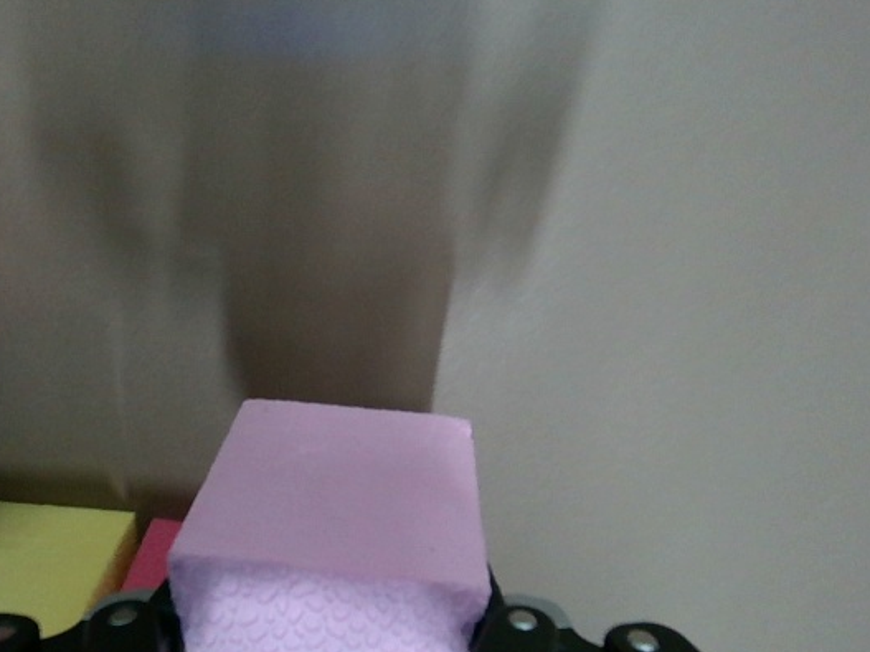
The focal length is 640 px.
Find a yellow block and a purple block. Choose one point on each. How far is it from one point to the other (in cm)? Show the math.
Yellow block: pixel (38, 562), depth ≈ 21.7 cm
Purple block: pixel (329, 570), depth ≈ 11.5 cm
Difference across the image ≈ 11.3 cm
Depth difference = 21.7 − 11.5 = 10.2 cm
Distance = √(difference across the image² + depth difference²) = √(11.3² + 10.2²) = 15.2 cm
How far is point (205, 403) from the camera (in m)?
0.219
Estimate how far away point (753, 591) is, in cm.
25.8
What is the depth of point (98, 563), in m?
0.220
